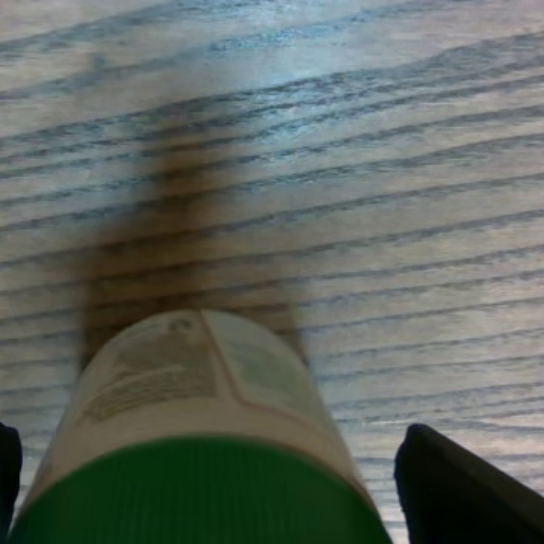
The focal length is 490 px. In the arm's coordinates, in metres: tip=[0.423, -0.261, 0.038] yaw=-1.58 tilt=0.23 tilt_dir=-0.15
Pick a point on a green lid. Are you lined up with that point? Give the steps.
Green lid: at (186, 490)
Spot straight below the gripper: (194, 360)
Error right in the picture ≈ -0.003 m
Error up in the picture ≈ 0.008 m, ignoring height (the point only appears below the landing spot because of the viewpoint)
Picture right, in the arm's axes = (cos(yaw), sin(yaw)) = (cos(-1.58), sin(-1.58)) = (-0.009, -1.000)
Picture up, in the arm's axes = (-sin(yaw), cos(yaw)) = (1.000, -0.009)
Move = error right × picture right + error up × picture up = -0.003 × (-0.009, -1.000) + 0.008 × (1.000, -0.009) = (0.008, 0.003) m
Goal = tip + move = (0.423, -0.261) + (0.008, 0.003) = (0.431, -0.258) m
Distance to move = √(0.008² + 0.003²) = 0.009 m
Lined up (within 0.02 m)? 0.009 < 0.02, so yes
